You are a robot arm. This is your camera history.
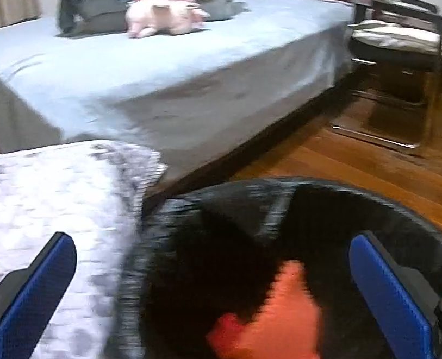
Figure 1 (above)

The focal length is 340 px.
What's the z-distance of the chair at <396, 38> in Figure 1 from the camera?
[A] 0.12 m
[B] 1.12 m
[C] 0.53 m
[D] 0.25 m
[B] 1.12 m
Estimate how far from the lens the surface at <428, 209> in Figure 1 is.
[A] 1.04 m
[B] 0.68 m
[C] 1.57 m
[A] 1.04 m
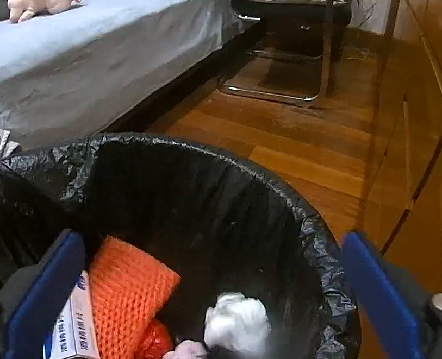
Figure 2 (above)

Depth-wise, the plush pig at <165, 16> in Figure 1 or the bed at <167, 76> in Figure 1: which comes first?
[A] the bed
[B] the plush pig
[A] the bed
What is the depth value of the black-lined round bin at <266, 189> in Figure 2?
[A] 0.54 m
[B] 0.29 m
[B] 0.29 m
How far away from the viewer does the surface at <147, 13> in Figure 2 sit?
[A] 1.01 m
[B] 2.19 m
[A] 1.01 m
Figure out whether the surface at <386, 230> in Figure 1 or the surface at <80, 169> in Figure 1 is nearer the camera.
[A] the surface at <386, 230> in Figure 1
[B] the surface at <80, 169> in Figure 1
[A] the surface at <386, 230> in Figure 1
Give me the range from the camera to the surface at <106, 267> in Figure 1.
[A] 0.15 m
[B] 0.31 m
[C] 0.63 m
[B] 0.31 m
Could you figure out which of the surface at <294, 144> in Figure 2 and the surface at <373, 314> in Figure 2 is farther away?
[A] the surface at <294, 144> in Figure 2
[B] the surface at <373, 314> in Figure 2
[A] the surface at <294, 144> in Figure 2
